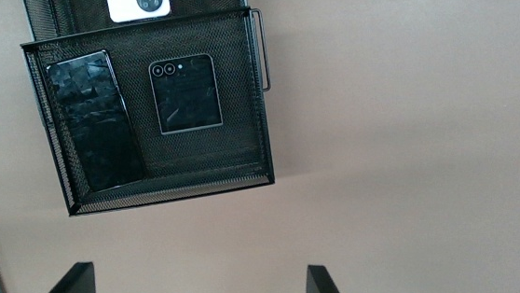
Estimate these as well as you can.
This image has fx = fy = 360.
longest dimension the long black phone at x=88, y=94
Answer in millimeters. 153
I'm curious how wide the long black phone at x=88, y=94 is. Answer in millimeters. 72
